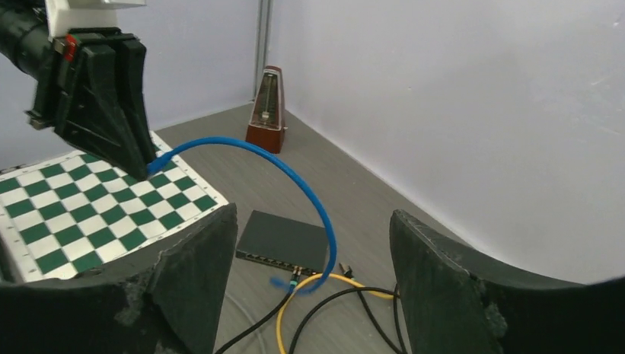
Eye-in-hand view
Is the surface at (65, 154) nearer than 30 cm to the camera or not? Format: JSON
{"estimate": false}
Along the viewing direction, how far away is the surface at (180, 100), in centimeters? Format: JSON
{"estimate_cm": 91.5}
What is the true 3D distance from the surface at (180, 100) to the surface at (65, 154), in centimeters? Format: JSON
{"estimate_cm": 30.3}
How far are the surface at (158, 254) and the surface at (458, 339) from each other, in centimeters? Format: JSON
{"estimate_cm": 7.8}
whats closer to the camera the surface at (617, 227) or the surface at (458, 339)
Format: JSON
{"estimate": "surface at (458, 339)"}
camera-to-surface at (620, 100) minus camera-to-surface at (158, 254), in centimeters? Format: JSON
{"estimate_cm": 38.7}
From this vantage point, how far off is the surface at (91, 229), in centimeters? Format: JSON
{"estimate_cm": 58.8}
